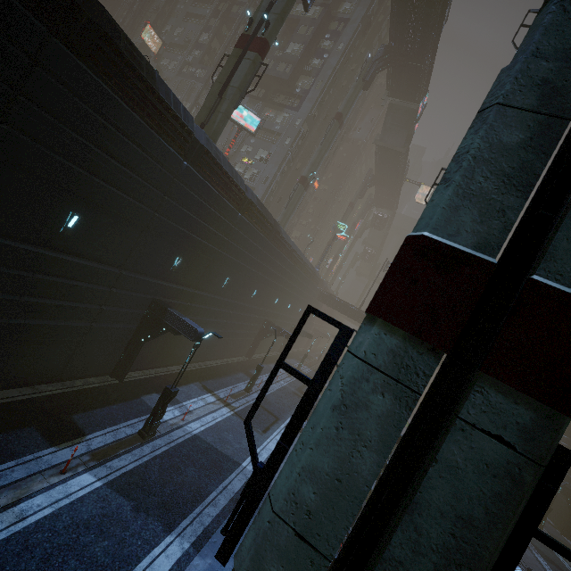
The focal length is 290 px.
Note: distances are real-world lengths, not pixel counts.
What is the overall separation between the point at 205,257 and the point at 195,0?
190 ft

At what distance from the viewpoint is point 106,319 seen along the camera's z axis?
45.6 ft

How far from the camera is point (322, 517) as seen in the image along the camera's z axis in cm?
312

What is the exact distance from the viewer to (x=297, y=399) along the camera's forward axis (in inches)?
1120

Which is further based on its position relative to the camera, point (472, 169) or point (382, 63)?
point (382, 63)

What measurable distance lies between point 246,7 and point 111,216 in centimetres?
4843

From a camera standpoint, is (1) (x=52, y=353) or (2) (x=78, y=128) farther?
(1) (x=52, y=353)

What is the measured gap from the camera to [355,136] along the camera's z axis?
207 feet

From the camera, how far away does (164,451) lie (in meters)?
12.8

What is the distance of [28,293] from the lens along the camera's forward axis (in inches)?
410

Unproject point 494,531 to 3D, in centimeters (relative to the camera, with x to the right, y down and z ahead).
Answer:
(197, 232, 269)

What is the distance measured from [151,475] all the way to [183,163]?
13468 mm

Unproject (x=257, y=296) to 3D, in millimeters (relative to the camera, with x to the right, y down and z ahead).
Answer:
(-2804, 1113, 28484)

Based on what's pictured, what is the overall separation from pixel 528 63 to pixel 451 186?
168 cm

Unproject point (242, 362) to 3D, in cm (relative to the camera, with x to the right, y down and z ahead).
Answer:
(-457, 816, 3017)

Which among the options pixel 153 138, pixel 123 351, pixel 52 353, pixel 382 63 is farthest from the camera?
pixel 382 63

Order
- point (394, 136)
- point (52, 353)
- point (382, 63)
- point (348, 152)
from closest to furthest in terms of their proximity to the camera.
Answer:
point (52, 353) < point (382, 63) < point (394, 136) < point (348, 152)

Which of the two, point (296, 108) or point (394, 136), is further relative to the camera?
point (394, 136)

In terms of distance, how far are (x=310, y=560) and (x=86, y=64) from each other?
13.4 meters

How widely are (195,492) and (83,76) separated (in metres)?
15.3

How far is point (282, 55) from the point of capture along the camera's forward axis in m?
39.9

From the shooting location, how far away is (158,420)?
511 inches

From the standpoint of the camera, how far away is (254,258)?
2388 cm
